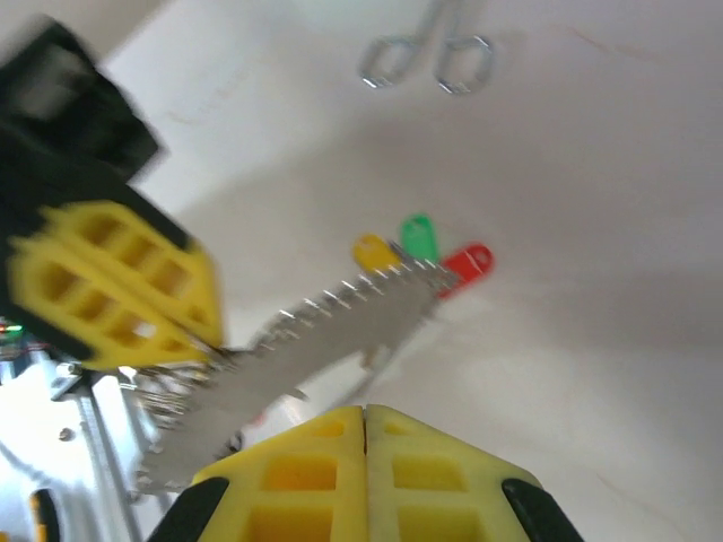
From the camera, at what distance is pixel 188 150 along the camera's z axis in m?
0.414

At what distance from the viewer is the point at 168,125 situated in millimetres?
438

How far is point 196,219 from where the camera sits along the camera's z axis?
1.243 feet

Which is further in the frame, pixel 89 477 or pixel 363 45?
pixel 363 45

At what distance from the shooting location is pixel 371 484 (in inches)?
2.44

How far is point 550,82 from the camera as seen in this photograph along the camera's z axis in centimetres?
29.9

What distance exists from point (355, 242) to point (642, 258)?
0.571 ft

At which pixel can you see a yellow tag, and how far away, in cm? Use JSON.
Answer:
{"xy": [372, 251], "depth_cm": 30.1}

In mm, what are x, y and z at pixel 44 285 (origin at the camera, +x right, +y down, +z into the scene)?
(-92, 4, 129)

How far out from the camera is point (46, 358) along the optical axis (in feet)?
1.272

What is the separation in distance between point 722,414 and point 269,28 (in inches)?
18.09

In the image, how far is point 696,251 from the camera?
23.4 cm

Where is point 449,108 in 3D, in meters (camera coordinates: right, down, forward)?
(0.065, -0.118, 0.323)

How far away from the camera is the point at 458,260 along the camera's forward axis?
0.275m

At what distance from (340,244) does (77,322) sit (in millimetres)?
201

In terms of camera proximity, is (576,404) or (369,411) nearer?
(369,411)

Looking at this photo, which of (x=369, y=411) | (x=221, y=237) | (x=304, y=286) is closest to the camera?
(x=369, y=411)

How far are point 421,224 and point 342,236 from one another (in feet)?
0.193
